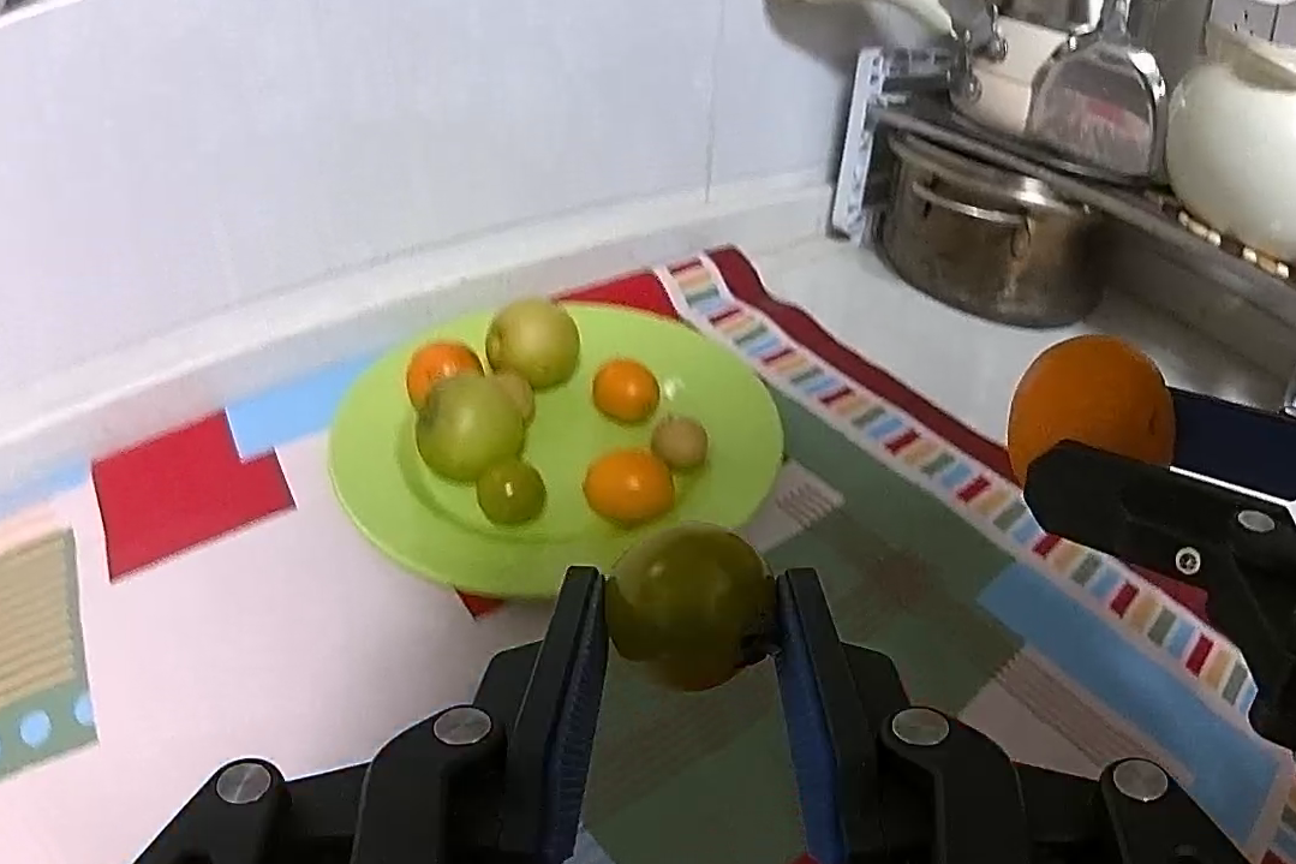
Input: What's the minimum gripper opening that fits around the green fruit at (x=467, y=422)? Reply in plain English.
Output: Maybe 4.8 centimeters.
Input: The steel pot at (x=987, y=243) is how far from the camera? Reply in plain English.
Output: Roughly 48.5 centimeters from the viewpoint.
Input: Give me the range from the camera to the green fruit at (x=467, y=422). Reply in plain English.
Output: Its depth is about 31.3 centimeters.
